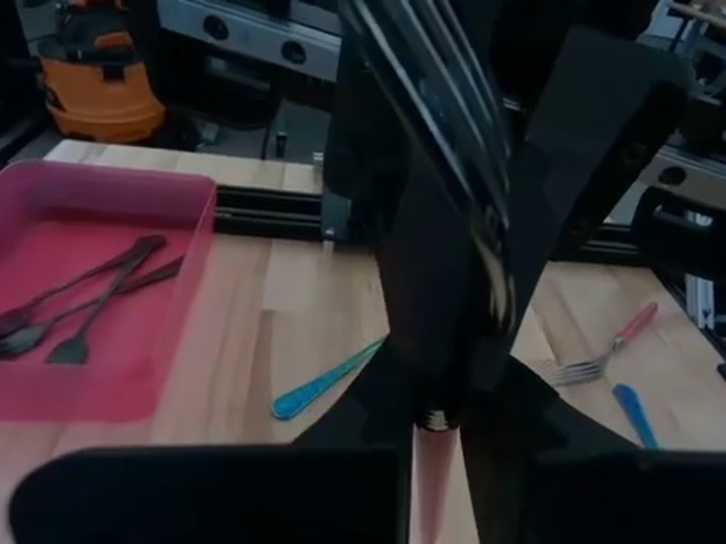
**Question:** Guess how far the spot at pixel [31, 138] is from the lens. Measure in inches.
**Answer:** 90.4

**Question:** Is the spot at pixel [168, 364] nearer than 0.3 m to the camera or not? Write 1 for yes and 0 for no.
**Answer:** 0

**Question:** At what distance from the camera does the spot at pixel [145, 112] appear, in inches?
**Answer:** 86.7

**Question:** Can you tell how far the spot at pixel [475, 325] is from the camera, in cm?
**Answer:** 8.2

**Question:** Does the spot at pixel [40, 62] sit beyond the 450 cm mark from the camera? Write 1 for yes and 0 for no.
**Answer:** 0

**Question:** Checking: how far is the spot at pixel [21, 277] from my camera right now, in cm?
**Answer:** 45.2

